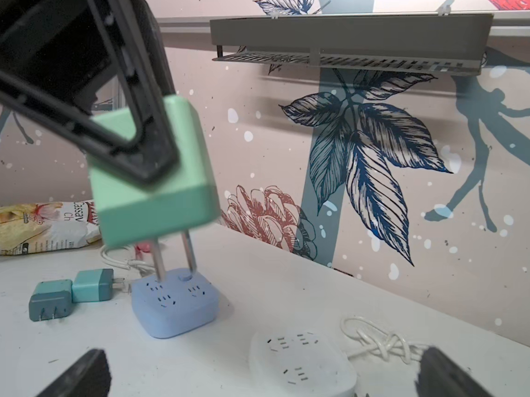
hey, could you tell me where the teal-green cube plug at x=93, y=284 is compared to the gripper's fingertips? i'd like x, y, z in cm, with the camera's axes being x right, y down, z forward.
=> (-22.4, 7.5, 32.0)
